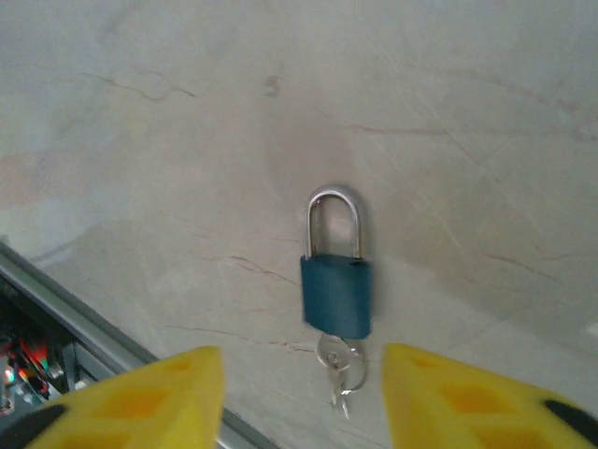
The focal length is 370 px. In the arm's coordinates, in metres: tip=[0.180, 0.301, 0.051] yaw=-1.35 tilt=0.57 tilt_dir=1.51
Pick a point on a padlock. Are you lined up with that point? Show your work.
Padlock: at (336, 295)
Spot straight below the gripper: (352, 307)
Offset right in the image ≈ -0.005 m
Offset up in the image ≈ 0.003 m
Image right, in the arm's axes = (cos(yaw), sin(yaw)) = (cos(-1.35), sin(-1.35)) = (0.219, -0.976)
Image up, in the arm's axes = (-sin(yaw), cos(yaw)) = (0.976, 0.219)
Move = offset right · image right + offset up · image up = -0.005 · (0.219, -0.976) + 0.003 · (0.976, 0.219) = (0.002, 0.006) m
Target = tip + move = (0.180, 0.301) + (0.002, 0.006) = (0.182, 0.307) m
Length of the move = √(0.002² + 0.006²) = 0.006 m
Lined up (within 0.02 m)? 0.006 < 0.02, so yes
